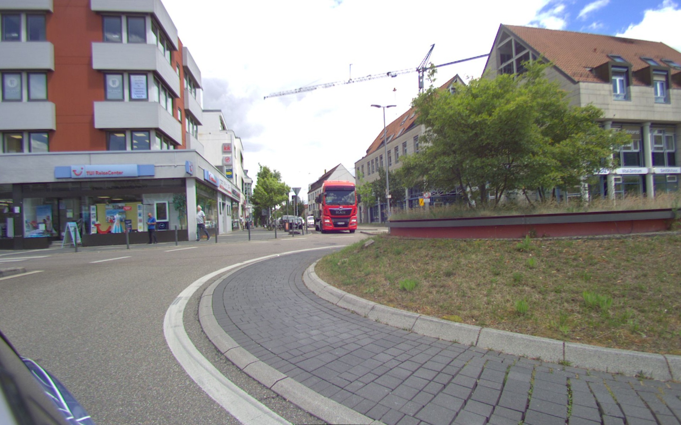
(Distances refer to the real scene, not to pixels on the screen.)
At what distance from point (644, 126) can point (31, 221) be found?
39.3 metres

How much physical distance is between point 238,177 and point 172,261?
119ft

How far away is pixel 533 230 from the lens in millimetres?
6387

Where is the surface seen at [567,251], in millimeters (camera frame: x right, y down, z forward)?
(3546, 604, 5398)

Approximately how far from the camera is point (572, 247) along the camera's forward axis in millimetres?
5498

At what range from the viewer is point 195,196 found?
20.3 m

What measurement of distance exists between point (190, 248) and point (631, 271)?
14584mm

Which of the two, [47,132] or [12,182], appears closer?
[12,182]

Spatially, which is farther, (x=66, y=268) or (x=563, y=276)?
(x=66, y=268)

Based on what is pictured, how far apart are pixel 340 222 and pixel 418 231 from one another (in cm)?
1702

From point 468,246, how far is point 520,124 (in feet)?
9.39

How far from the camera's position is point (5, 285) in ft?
25.0

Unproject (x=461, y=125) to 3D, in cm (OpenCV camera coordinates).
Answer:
(240, -158, 671)

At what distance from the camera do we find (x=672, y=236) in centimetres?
575

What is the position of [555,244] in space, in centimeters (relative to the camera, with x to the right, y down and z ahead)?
(362, 52, 580)

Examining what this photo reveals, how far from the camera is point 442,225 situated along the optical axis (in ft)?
23.7

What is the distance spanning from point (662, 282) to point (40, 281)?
37.3 feet

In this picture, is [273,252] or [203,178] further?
[203,178]

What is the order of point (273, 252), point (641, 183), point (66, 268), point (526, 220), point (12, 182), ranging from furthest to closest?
point (641, 183) > point (12, 182) > point (273, 252) > point (66, 268) > point (526, 220)

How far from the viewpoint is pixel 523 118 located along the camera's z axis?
6.65 meters

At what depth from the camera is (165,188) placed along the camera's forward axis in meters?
19.8

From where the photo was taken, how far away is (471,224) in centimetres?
685

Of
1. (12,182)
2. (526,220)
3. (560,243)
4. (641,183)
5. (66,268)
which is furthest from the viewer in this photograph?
(641,183)
